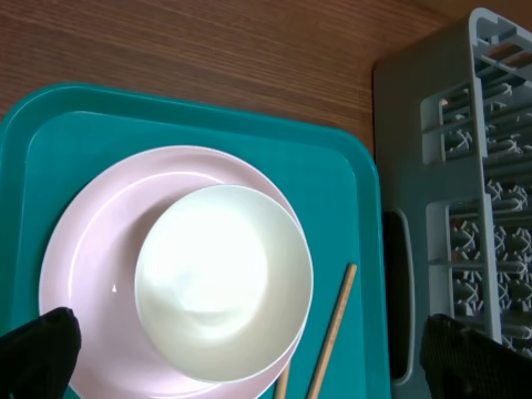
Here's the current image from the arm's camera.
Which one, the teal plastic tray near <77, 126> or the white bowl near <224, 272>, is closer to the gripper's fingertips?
the white bowl
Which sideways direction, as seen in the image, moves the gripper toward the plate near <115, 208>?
left
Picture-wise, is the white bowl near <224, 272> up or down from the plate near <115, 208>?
down
